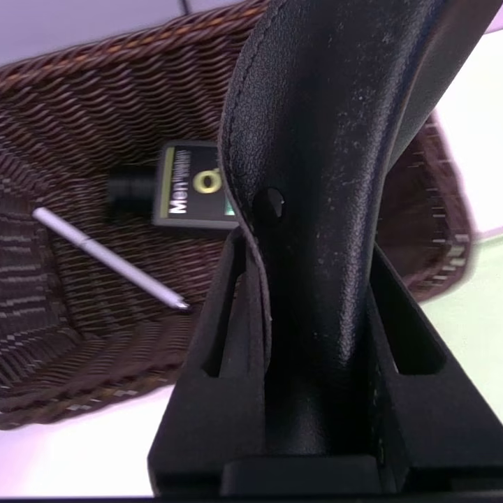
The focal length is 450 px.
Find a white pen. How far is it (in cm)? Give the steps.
Position in the image: (44, 215)
Endpoints: (34, 209), (188, 309)
Apparent size = √((188 − 34)² + (309 − 209)²) = 184 px
Physical size ≈ 13.9 cm
Distance = focal length × physical size / apparent size = 450 × 13.9 / 184 = 34.0 cm
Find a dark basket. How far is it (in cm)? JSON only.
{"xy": [56, 341], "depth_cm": 30.6}
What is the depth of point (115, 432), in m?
0.321
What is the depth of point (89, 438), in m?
0.321
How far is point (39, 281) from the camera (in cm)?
31.8
